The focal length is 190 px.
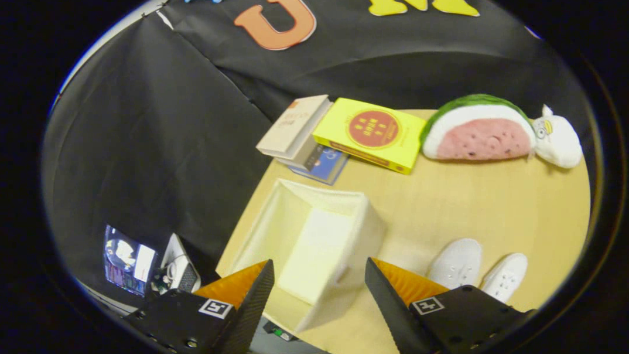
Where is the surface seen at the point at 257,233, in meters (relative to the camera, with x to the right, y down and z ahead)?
(-0.117, 0.132, 0.361)

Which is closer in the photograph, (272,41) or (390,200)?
(390,200)

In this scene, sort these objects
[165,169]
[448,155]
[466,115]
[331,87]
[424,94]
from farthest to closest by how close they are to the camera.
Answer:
[165,169] > [331,87] > [424,94] > [448,155] > [466,115]

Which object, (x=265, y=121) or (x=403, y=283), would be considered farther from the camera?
(x=265, y=121)

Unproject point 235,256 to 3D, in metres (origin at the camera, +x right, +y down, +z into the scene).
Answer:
(-0.263, 0.295, 0.527)

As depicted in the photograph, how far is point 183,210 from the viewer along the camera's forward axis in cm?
84.8

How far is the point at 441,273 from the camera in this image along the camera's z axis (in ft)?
0.739

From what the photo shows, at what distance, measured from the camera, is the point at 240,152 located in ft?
3.125

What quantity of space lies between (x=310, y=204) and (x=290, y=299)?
273 millimetres

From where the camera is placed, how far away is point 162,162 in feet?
2.342

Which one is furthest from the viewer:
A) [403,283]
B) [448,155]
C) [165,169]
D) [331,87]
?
[165,169]

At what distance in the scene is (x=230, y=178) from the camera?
974 mm

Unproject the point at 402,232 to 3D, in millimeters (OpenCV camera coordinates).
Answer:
(176, 130, 337)

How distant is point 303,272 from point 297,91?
734 millimetres

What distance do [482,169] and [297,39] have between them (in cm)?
71.1

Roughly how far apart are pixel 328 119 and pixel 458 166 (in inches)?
14.21

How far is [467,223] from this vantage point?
26.8 centimetres

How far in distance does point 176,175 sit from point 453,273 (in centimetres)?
112.7

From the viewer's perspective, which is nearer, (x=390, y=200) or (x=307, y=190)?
(x=307, y=190)

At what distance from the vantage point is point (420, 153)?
0.421 m

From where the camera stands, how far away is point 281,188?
380 mm

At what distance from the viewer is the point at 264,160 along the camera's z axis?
3.410ft

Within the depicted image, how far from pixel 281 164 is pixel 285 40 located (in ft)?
1.795
